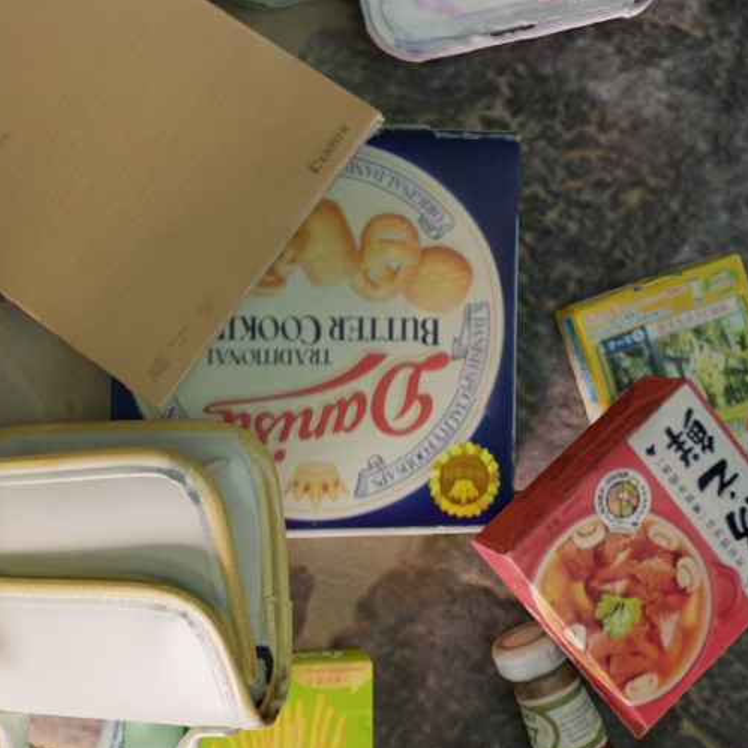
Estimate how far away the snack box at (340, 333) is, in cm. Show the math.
Opposite edges: (384, 127), (381, 533)
Real size ≈ 18.1 cm
Apparent size = √((384 − 381)² + (533 − 127)²) = 406 px
Focal length ≈ 1380 px
Distance = focal length × real size / apparent size = 1380 × 18.1 / 406 = 61.5 cm
